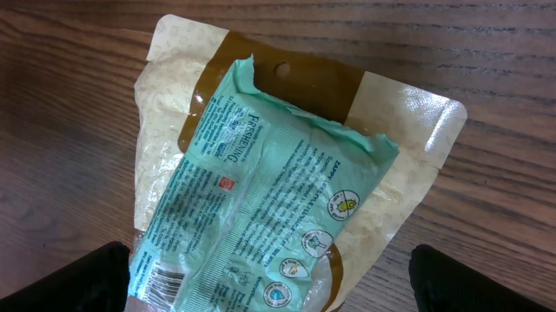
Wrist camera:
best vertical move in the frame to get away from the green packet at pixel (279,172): down
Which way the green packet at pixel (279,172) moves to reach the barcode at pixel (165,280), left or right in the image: left.
